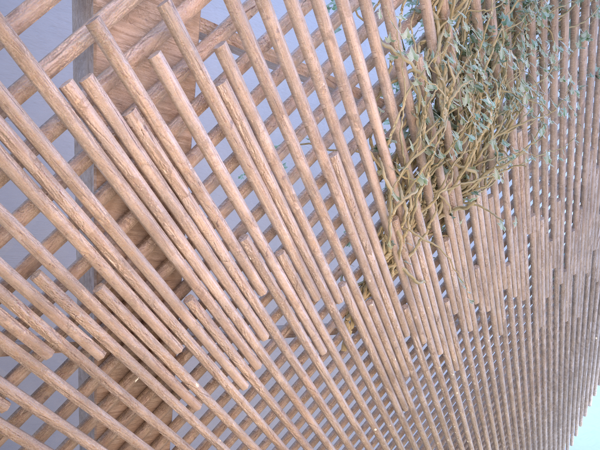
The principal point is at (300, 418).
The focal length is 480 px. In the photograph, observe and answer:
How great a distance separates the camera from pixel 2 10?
1.95 metres

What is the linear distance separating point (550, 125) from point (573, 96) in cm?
17

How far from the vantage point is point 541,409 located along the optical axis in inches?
148

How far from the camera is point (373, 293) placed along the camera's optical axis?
1843 millimetres

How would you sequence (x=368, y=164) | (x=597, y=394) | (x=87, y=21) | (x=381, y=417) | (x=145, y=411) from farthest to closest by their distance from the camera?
(x=597, y=394) > (x=381, y=417) > (x=368, y=164) > (x=145, y=411) > (x=87, y=21)

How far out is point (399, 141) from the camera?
1.60 m

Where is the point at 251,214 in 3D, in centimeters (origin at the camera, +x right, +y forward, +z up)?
(-14, 135, 57)

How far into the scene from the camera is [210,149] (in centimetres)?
119

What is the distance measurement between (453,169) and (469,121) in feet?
0.56

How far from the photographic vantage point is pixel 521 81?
184cm

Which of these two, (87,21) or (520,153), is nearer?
(87,21)

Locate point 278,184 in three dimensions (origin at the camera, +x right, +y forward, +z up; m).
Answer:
(-0.06, 1.38, 0.67)

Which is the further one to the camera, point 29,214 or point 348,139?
point 348,139

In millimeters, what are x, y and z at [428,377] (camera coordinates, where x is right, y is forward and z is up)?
(634, 2386, 207)

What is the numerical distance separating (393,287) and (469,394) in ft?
3.74

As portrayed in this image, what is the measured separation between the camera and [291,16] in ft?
3.94

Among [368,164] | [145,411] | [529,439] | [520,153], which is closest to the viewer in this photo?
[145,411]

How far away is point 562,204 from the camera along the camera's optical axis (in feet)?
8.43

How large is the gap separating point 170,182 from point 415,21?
1.01 metres

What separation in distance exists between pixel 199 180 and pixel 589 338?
367 cm

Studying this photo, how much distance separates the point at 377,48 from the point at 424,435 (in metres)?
1.74

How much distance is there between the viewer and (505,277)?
2482 millimetres

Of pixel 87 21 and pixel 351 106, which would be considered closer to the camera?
pixel 87 21
